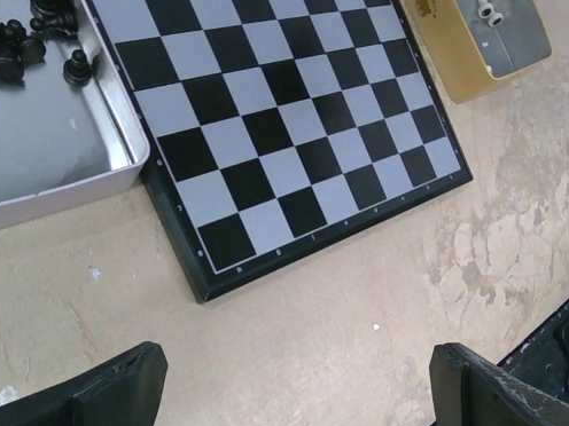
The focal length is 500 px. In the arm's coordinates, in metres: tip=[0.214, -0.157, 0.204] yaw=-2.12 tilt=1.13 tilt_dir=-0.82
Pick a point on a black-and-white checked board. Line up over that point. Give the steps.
Black-and-white checked board: at (287, 99)
Going straight down, the gripper lands at: (164, 369)
Offset right in the picture: about 0.069 m
Offset up in the picture: about 0.199 m
Picture right, in the arm's axes = (cos(yaw), sin(yaw)) = (cos(-2.12), sin(-2.12)) = (-0.522, -0.853)
Picture up, in the arm's axes = (-sin(yaw), cos(yaw)) = (0.853, -0.522)
Move = offset right * picture right + offset up * picture up = 0.069 * (-0.522, -0.853) + 0.199 * (0.853, -0.522) = (0.134, -0.163) m
Goal = tip + move = (0.214, -0.157) + (0.134, -0.163) = (0.348, -0.320) m
Distance to move = sqrt(0.134^2 + (-0.163)^2) = 0.211 m
Already lined up (within 0.02 m)? 0.211 >= 0.02, so no
